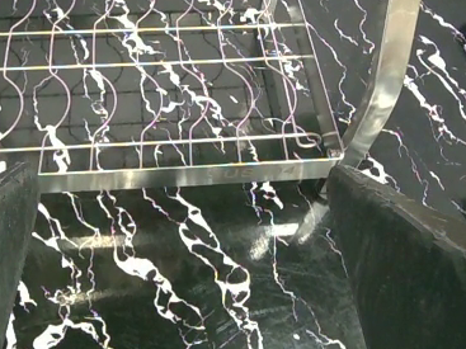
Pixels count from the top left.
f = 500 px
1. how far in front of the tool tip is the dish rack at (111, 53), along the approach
290 mm
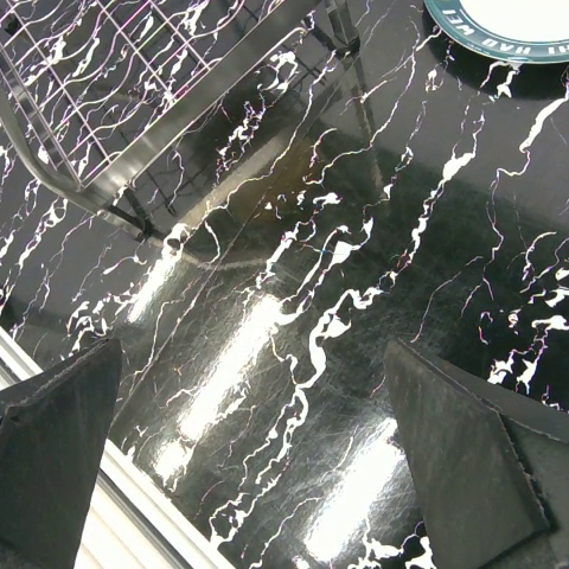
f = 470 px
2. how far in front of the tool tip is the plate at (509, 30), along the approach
303 mm
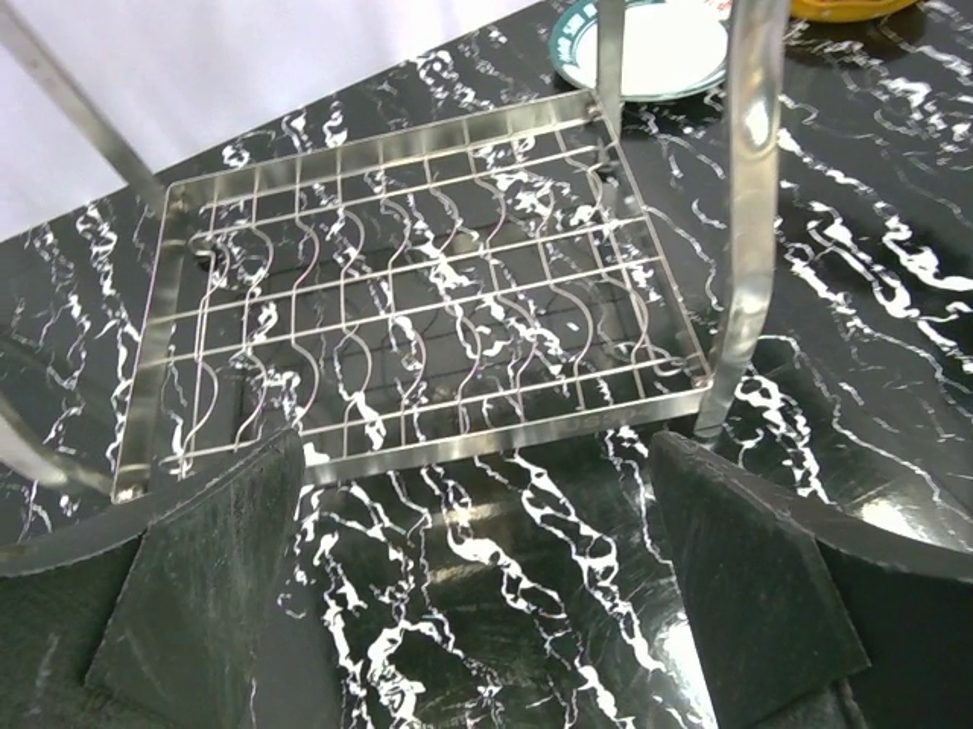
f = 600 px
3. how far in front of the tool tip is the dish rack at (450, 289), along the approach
288 mm
